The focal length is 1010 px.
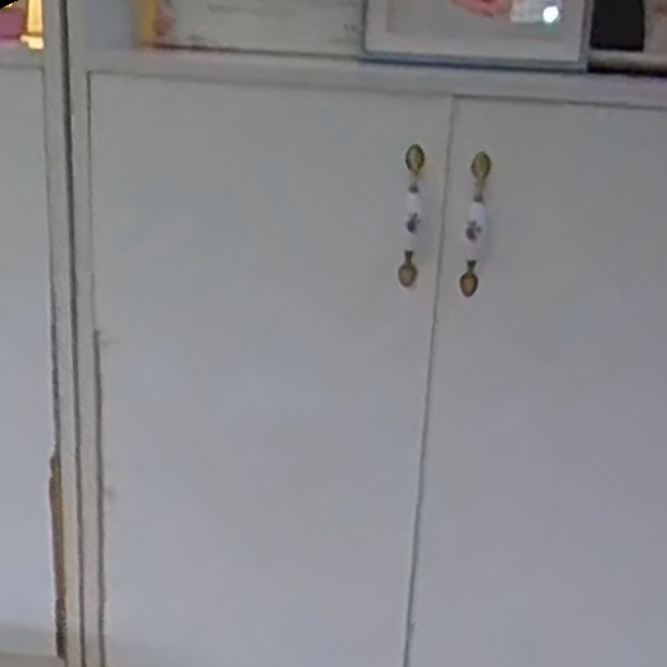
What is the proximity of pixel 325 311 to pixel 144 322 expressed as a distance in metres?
0.199

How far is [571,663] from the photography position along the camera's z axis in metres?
1.259

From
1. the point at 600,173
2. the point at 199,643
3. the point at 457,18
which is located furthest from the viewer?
the point at 199,643

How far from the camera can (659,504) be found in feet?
3.687

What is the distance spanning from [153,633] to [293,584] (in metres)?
0.188

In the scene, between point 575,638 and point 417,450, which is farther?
point 575,638

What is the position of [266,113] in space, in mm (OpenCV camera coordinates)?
(-67, -218, 998)

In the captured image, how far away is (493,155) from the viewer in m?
0.998

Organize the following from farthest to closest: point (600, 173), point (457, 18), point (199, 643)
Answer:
1. point (199, 643)
2. point (457, 18)
3. point (600, 173)

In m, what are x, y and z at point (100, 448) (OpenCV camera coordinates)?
(-0.263, 0.130, 1.141)

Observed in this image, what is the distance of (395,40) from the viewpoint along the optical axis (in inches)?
43.09

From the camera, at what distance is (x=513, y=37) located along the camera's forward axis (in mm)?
1055

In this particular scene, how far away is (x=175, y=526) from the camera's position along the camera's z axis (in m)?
1.157

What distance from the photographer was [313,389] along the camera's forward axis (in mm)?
1086

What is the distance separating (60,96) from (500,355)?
0.549m

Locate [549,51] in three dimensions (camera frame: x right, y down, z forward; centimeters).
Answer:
(22.4, -29.1, 104.6)

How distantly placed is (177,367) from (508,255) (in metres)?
0.377

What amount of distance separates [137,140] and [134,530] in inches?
17.61

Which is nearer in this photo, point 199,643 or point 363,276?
point 363,276

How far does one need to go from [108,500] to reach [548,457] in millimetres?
512

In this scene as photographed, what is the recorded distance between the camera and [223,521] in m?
1.151

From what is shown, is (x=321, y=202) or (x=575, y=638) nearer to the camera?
(x=321, y=202)

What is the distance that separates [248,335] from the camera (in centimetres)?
108.3
